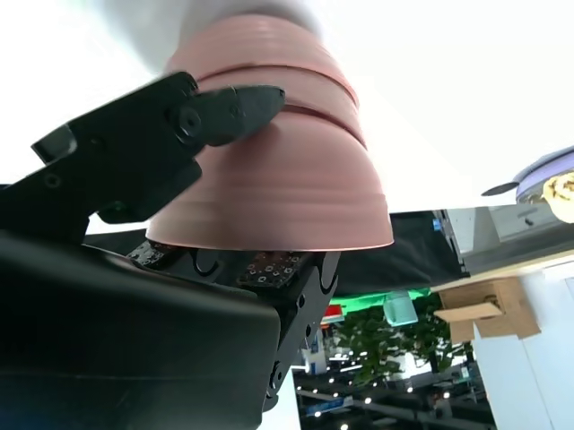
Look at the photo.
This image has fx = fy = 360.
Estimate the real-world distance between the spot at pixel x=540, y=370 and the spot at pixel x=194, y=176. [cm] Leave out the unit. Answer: 242.0
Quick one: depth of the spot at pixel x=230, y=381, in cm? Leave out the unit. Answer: 7.6
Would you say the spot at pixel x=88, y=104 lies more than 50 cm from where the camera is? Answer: No
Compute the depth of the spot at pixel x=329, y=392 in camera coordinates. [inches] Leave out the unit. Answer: 182.6
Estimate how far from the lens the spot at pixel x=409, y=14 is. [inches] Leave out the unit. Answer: 8.7
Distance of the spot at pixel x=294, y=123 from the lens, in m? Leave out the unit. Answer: 0.121
